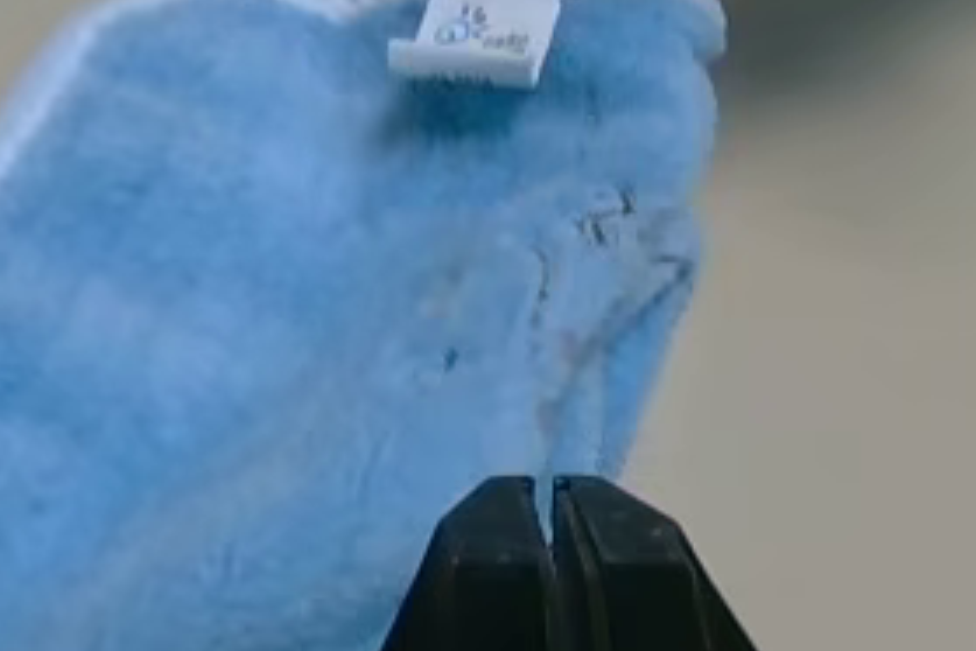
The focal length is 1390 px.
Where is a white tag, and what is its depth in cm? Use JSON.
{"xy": [488, 33], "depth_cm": 23.8}
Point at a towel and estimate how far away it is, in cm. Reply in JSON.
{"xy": [36, 551], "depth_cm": 17.8}
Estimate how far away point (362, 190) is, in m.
0.23
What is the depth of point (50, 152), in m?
0.23
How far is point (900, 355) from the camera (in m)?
0.24
